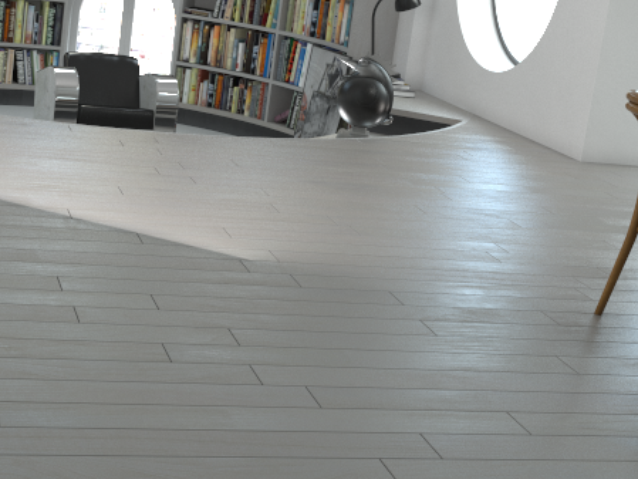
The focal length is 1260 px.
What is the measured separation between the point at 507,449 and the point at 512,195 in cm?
293

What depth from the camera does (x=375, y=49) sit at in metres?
9.04

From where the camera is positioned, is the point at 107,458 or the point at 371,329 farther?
the point at 371,329

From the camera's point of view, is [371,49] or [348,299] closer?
[348,299]

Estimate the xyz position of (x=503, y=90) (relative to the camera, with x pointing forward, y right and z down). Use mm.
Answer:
(7753, 1123, -914)

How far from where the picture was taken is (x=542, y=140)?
7.29 metres

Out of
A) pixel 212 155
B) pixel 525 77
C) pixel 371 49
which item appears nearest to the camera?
pixel 212 155

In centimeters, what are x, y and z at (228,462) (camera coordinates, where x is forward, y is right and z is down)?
(263, -19, 46)

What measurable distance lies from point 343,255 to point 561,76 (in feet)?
10.5

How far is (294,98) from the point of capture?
381 inches

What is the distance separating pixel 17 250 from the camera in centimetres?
384

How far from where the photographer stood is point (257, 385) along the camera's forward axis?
3068 millimetres

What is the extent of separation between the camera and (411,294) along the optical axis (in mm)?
3998

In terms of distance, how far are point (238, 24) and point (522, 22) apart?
569 inches

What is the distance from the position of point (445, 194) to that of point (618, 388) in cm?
223

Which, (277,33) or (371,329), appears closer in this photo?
(371,329)

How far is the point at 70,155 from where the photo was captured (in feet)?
17.3

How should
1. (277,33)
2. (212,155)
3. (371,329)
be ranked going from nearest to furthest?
(371,329)
(212,155)
(277,33)

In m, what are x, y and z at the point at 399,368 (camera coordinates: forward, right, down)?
(3.33, 0.21, 0.33)

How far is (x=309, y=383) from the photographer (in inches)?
123

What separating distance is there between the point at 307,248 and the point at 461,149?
2551 millimetres

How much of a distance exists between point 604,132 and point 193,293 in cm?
379

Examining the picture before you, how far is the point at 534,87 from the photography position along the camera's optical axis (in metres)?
7.39
